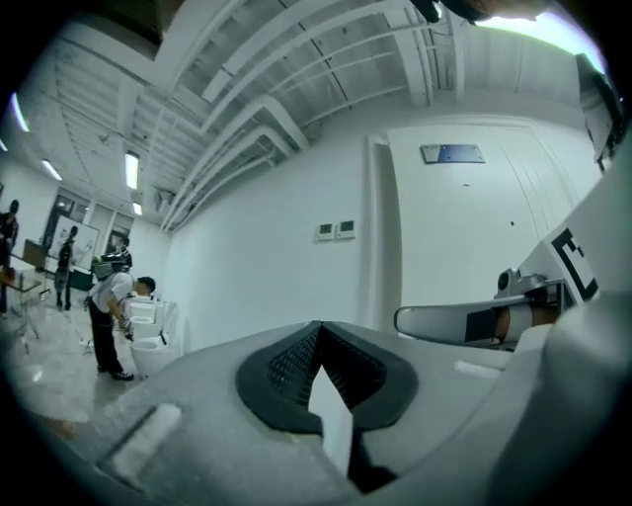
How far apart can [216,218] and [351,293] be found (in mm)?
1618

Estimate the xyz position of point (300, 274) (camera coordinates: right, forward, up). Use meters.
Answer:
(-0.077, 0.698, -0.112)

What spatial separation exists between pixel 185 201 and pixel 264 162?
1518mm

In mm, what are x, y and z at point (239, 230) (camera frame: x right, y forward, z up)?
(-620, 1110, 160)

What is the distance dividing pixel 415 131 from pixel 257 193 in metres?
1.139

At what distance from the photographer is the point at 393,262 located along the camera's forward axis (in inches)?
19.41

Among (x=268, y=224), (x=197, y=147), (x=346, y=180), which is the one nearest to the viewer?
(x=346, y=180)

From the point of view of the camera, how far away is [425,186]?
1.469ft

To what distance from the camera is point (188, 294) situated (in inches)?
57.85

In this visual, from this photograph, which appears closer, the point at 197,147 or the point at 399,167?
the point at 399,167

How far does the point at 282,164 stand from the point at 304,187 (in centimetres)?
41.7

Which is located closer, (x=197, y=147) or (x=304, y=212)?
(x=304, y=212)

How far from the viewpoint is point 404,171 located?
49.8 cm

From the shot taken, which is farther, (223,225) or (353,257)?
(223,225)

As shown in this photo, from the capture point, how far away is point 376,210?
579 millimetres

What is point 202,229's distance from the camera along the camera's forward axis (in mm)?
1634

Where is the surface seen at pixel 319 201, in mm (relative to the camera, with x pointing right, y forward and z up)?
(14, 762, 262)

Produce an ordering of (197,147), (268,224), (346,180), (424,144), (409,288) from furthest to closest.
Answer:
(197,147), (268,224), (346,180), (424,144), (409,288)

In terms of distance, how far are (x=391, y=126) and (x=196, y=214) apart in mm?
2877

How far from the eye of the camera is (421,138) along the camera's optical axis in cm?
49.1

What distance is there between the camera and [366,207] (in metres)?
0.611

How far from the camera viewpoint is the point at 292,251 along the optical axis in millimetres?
761

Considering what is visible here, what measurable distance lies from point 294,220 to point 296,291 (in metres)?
0.382
